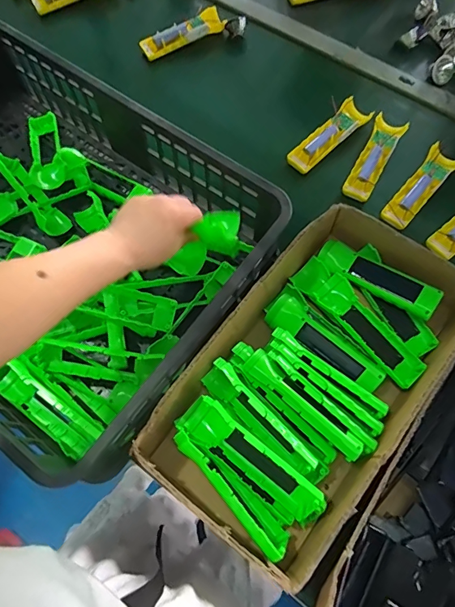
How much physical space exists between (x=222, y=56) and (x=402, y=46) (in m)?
0.345

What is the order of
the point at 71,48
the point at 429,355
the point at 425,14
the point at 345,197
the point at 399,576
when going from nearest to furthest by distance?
the point at 399,576
the point at 429,355
the point at 345,197
the point at 425,14
the point at 71,48

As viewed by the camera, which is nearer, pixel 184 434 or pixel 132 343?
pixel 184 434

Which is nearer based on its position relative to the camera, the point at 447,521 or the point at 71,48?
the point at 447,521

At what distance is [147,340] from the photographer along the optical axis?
580 mm

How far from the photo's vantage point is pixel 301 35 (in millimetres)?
820

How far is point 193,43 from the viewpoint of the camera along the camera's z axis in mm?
819

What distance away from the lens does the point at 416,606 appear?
0.424 metres

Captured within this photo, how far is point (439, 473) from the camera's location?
493 millimetres

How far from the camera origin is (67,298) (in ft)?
1.222

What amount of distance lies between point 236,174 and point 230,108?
1.356 feet

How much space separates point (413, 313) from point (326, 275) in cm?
12.3

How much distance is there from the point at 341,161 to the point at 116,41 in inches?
24.49

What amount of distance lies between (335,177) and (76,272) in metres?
0.478

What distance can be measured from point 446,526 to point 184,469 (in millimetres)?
302

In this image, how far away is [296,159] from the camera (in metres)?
0.699

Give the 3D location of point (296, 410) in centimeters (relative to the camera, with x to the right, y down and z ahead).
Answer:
(8.0, 12.5, 49.5)

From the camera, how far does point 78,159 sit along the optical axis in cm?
66.7

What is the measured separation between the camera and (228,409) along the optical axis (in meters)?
0.521

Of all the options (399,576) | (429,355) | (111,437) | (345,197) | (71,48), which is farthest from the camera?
(71,48)

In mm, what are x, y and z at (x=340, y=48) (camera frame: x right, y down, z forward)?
(215, -485, 810)

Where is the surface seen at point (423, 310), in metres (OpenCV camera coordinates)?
(0.249, 0.008, 0.540)

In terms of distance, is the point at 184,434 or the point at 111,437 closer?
the point at 111,437
